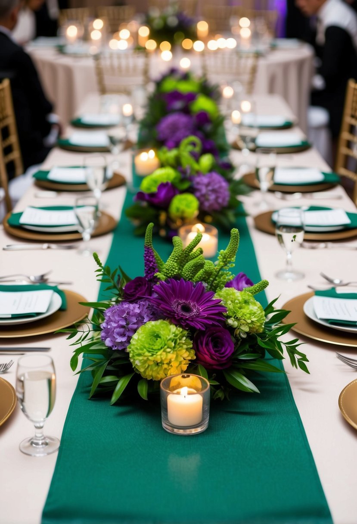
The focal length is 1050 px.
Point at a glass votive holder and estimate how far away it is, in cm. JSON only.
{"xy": [184, 404], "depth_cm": 195.2}
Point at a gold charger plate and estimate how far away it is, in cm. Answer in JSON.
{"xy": [53, 237], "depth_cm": 293.6}
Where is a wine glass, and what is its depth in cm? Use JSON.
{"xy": [37, 400], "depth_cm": 188.5}
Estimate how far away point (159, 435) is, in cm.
198.9
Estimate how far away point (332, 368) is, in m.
2.220
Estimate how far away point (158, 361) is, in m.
1.990
